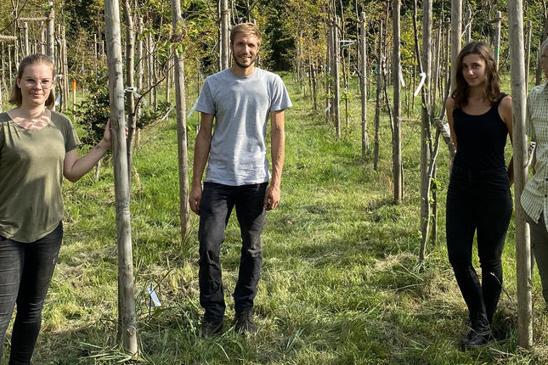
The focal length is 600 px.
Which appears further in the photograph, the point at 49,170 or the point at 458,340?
the point at 458,340

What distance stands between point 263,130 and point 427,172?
71.3 inches

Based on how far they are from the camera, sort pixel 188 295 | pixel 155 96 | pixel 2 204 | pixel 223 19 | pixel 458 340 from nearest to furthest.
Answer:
1. pixel 2 204
2. pixel 458 340
3. pixel 188 295
4. pixel 223 19
5. pixel 155 96

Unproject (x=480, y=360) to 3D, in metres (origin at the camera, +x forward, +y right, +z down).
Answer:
(3.18, 1.10, 0.94)

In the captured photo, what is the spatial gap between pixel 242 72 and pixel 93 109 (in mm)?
6103

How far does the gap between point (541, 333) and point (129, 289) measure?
90.8 inches

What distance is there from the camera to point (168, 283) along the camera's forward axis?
14.7 ft

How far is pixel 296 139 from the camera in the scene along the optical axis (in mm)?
11682

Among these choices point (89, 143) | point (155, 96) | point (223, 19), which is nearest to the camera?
point (223, 19)

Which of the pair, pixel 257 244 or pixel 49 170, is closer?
pixel 49 170

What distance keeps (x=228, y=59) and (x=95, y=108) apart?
124 inches

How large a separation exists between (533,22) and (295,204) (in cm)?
997

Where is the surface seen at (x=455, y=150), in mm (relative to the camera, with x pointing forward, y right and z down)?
(3484, 1063, -186)

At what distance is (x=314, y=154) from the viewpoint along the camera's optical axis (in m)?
10.1

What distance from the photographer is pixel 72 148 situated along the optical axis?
2.97 meters

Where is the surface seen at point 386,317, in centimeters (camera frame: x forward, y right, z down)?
(378, 71, 85)

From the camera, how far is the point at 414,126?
42.6ft

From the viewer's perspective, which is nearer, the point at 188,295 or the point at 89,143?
the point at 188,295

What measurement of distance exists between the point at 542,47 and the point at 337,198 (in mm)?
4558

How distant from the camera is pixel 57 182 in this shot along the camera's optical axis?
283 centimetres

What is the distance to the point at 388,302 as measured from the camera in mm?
3994

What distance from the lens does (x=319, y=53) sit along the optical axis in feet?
53.3

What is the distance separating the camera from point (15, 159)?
267 centimetres
